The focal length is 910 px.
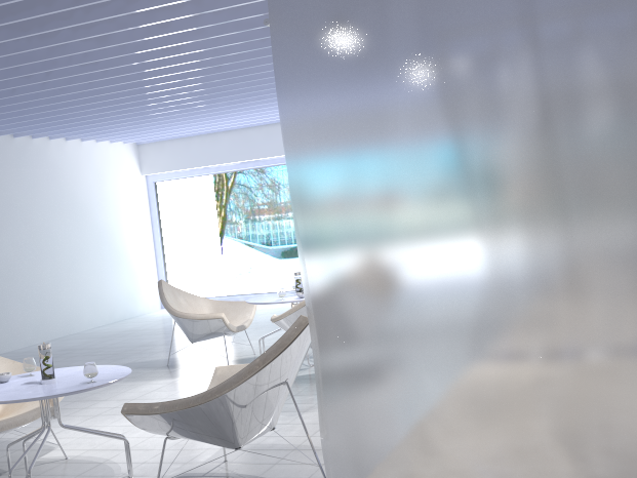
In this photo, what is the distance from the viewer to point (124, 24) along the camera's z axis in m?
5.64

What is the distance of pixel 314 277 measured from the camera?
7.82ft

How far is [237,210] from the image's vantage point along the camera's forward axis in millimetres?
14731

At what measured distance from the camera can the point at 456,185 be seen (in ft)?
7.41

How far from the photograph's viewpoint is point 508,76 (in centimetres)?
219

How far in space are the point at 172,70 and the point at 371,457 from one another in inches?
223

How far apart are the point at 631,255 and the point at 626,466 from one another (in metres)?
0.49

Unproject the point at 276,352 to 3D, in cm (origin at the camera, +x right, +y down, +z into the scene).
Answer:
(-18, 48, 381)

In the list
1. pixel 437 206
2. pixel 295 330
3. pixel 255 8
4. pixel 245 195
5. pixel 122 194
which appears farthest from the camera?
pixel 245 195

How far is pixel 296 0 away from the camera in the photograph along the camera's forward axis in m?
2.34

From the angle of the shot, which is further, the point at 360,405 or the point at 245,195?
the point at 245,195

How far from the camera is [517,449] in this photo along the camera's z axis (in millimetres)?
2255

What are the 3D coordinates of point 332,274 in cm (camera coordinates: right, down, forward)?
(4, 9, 238)

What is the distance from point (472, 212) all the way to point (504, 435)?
1.81 ft

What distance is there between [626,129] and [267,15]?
4281 mm

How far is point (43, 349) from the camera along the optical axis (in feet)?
13.7

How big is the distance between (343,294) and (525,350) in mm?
480

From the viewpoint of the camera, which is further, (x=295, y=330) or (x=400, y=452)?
(x=295, y=330)

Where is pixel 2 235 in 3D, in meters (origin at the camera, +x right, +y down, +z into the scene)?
(-3.61, -0.04, 10.22)

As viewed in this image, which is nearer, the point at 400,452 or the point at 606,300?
the point at 606,300

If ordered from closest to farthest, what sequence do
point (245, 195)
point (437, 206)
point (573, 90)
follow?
point (573, 90) → point (437, 206) → point (245, 195)

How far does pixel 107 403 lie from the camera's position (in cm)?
639

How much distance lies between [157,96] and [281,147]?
3905mm
